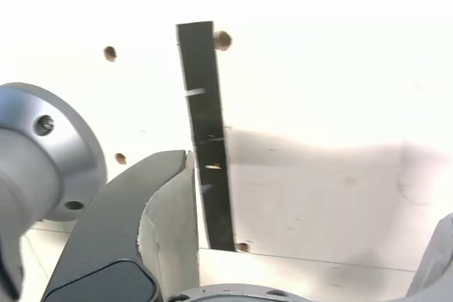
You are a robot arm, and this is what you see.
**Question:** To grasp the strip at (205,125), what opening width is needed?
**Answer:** roughly 1.9 centimeters

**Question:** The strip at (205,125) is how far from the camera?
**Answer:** It's roughly 19.3 centimeters from the lens.

